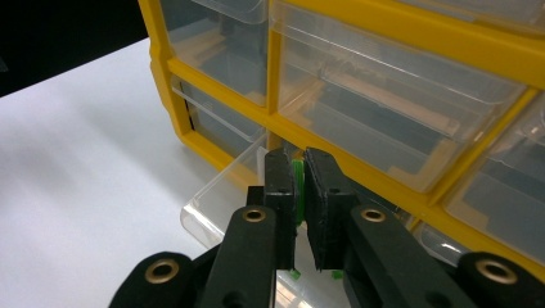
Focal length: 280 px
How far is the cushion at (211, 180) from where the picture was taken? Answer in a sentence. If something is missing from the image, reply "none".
none
